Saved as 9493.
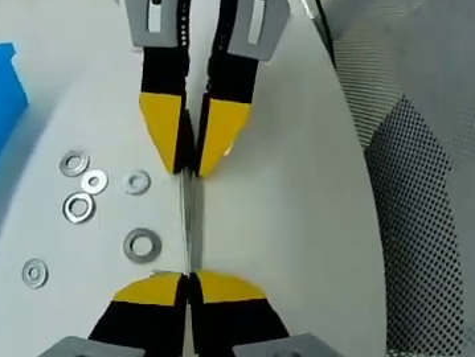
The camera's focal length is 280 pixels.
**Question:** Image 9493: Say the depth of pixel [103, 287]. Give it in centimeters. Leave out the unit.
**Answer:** 11.9

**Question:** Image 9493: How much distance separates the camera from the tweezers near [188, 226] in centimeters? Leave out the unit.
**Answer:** 14.2

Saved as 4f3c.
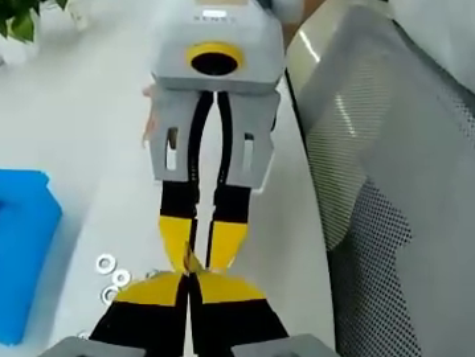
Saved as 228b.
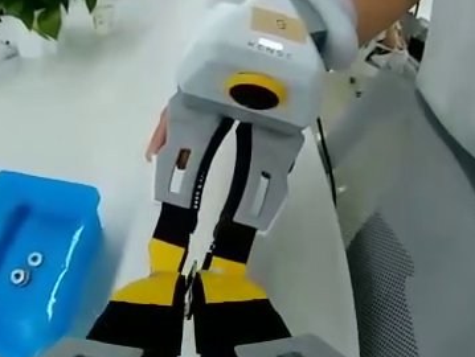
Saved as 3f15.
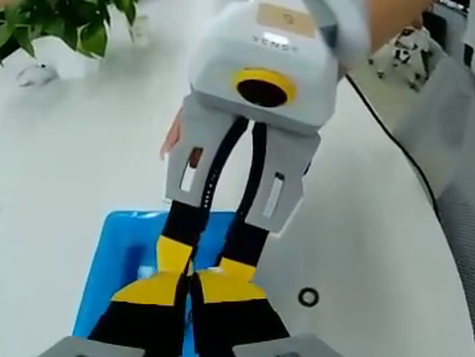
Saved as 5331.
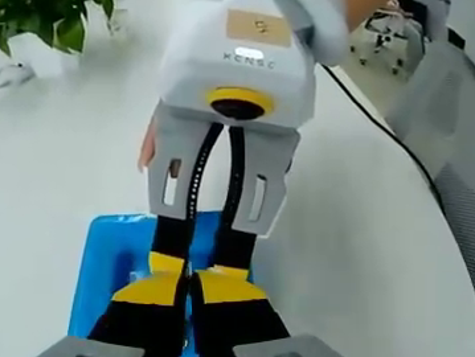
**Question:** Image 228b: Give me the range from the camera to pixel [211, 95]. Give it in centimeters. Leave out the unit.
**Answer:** 13.5

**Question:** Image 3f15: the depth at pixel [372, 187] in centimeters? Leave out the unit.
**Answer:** 33.1

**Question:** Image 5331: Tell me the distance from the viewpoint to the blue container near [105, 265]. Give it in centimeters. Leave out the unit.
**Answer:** 20.7

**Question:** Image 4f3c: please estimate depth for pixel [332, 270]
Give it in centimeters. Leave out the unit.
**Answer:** 25.7

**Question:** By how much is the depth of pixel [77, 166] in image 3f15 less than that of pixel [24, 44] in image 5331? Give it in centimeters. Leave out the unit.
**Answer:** 7.1

